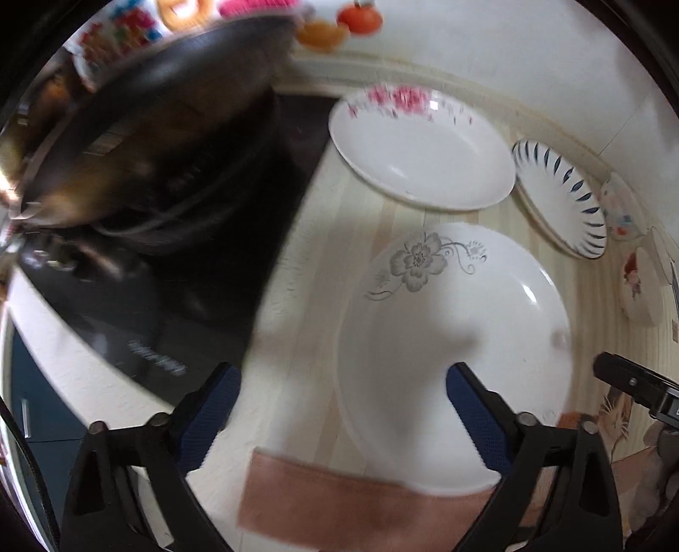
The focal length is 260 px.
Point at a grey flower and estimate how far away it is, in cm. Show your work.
Pixel: (420, 259)
Endpoints: (405, 242), (430, 274)
Size in the image = sqrt((430 - 405)**2 + (274 - 242)**2) = 41 px
Actual size ~ 3.3 cm
Depth = focal length * actual size / size in the image = 260 * 3.3 / 41 = 20.9 cm
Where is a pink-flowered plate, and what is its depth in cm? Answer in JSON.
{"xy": [416, 142], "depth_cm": 25.3}
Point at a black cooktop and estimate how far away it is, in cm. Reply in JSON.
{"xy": [164, 319], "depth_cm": 18.5}
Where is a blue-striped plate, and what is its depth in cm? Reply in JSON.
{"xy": [555, 188], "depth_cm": 24.5}
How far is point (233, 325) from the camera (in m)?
0.186
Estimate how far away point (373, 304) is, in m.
0.194
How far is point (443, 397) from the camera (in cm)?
17.3
